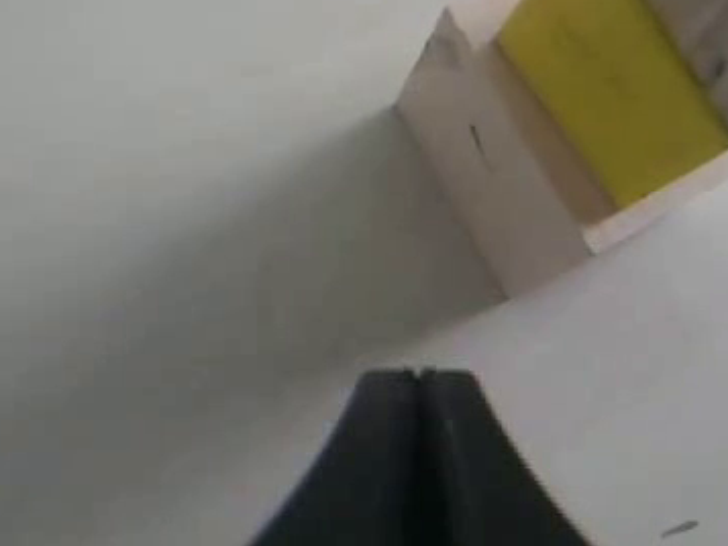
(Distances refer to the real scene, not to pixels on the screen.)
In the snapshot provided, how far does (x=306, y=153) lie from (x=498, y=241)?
7.2 centimetres

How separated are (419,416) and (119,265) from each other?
23.6 cm

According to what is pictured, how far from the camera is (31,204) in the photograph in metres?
0.323

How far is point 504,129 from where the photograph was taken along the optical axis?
277mm

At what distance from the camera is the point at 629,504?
0.335m

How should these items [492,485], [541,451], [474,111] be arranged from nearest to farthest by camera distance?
[492,485] < [474,111] < [541,451]

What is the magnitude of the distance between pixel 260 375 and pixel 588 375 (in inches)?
4.32

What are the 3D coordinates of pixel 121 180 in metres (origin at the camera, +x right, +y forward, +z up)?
(-0.079, 0.329, 0.030)

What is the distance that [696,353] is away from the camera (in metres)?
0.348

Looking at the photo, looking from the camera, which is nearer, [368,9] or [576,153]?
[576,153]

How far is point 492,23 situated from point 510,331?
11.2cm

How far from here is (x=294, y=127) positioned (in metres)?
0.341

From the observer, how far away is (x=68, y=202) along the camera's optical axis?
325 mm

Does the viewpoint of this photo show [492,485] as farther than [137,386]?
No

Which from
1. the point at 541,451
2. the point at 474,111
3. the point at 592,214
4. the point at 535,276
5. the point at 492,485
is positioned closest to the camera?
the point at 492,485

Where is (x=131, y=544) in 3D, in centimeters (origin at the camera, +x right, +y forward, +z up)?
(-6.8, 30.9, -7.9)

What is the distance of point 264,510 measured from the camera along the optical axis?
12.47 inches

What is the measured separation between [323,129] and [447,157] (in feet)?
0.151

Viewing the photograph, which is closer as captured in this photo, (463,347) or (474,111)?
(474,111)

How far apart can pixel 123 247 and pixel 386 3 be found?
127 mm

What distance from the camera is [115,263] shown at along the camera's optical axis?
32.4cm

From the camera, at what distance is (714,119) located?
21.0 cm

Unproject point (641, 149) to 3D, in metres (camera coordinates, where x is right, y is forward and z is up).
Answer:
(0.067, 0.239, 0.030)
